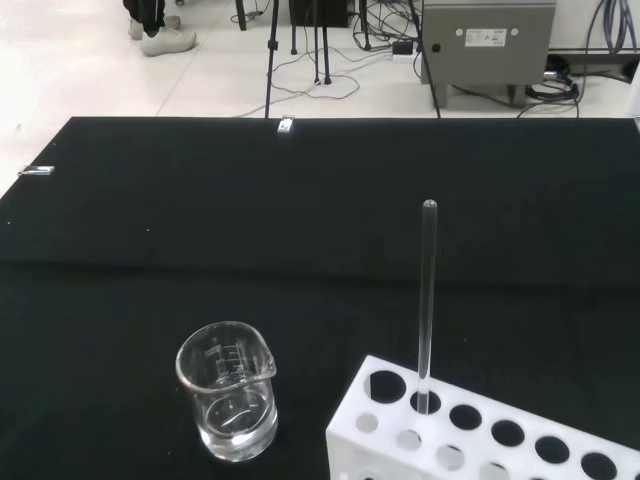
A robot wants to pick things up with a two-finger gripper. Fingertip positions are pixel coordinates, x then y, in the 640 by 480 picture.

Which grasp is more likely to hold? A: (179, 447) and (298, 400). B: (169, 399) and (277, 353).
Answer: B

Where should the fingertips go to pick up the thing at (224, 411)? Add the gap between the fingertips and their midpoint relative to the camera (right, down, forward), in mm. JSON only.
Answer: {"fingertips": [[170, 397], [283, 360]], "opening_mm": 90, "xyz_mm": [-74, 107, 477]}

